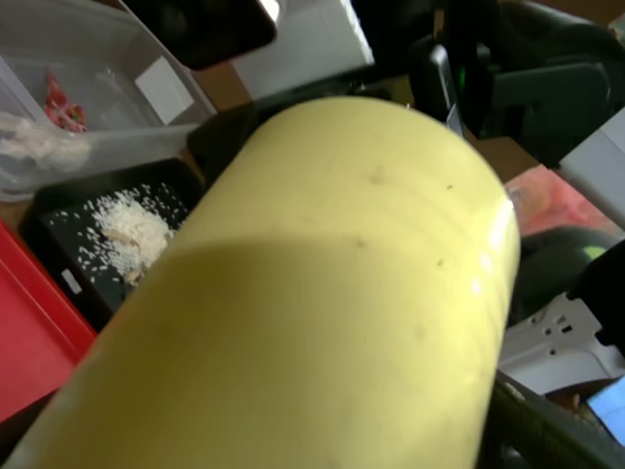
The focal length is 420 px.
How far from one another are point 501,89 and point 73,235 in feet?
1.301

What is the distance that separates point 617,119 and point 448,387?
0.709 ft

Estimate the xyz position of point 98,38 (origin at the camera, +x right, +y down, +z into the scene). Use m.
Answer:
(-0.274, -0.251, 0.528)

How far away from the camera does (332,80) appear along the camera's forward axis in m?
0.145

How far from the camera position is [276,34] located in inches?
5.22

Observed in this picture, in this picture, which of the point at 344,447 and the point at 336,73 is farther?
the point at 336,73

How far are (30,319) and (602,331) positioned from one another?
0.455 metres

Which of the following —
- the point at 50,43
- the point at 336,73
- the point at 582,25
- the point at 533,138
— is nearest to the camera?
the point at 336,73

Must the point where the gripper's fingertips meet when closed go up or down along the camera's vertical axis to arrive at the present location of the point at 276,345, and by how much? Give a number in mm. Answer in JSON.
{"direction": "up", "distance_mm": 19}

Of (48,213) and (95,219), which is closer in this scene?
(48,213)

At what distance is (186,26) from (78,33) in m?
0.471

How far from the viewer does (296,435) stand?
51 millimetres

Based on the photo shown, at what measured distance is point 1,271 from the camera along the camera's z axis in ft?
1.093

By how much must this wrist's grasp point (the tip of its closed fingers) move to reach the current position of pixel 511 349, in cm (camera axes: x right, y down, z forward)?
(17.9, 6.7, 28.1)

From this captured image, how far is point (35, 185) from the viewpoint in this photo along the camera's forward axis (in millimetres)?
395

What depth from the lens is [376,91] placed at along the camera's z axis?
13.7cm

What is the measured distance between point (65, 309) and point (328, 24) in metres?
0.324

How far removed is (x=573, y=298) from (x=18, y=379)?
445 millimetres

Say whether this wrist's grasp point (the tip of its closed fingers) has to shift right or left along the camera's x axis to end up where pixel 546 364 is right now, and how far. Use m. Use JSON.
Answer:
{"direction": "right", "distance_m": 0.197}

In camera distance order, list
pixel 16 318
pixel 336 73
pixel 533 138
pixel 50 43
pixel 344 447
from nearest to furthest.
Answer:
1. pixel 344 447
2. pixel 336 73
3. pixel 533 138
4. pixel 16 318
5. pixel 50 43

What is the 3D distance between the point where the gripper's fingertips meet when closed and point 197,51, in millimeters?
111

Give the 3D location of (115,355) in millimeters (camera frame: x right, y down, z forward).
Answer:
(-29, 18, 61)

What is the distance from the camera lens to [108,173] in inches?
17.99

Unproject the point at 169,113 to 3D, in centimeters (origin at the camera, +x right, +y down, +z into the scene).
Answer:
(-21.1, -17.8, 61.6)

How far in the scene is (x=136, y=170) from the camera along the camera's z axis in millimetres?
510

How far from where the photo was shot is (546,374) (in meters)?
0.358

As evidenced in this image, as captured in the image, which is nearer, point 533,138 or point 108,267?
point 533,138
